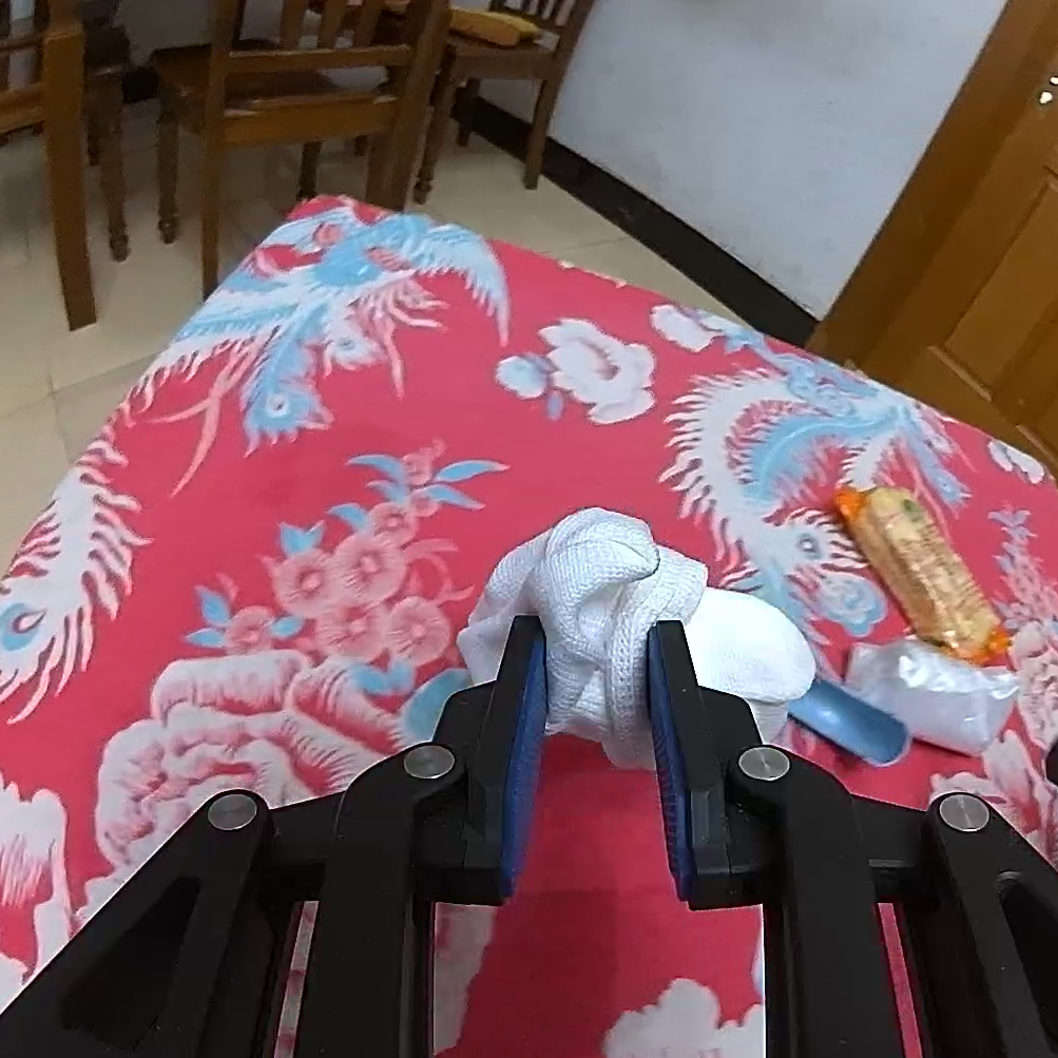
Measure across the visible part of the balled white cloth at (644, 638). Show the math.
Physical span ≈ 4.3 cm
Edge pixels: (582, 735), (695, 560)
Apparent span = sqrt((695 - 582)^2 + (735 - 560)^2) = 208 px
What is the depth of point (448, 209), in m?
1.54
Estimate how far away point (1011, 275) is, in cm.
129.7
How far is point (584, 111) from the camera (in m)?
1.66
